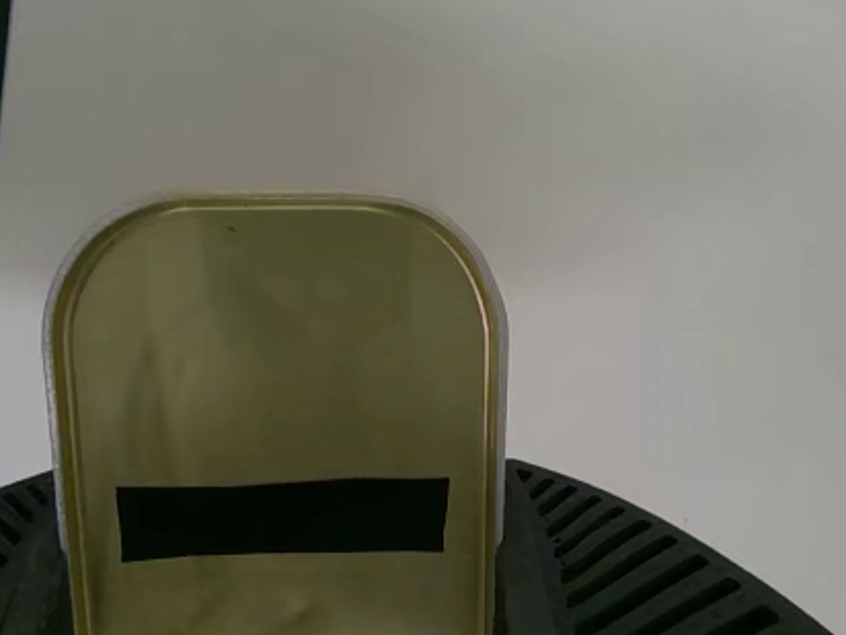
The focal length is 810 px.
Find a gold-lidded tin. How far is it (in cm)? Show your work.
Position in the image: (276, 364)
Edges: (70, 558), (493, 558)
Size in the image = 493 - 70 = 423 px
Physical size ~ 5.2 cm
Distance from the camera = focal length * physical size / size in the image = 810 * 5.2 / 423 = 10.0 cm
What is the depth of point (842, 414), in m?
0.22
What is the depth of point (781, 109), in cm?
21.0
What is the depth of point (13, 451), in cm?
20.4
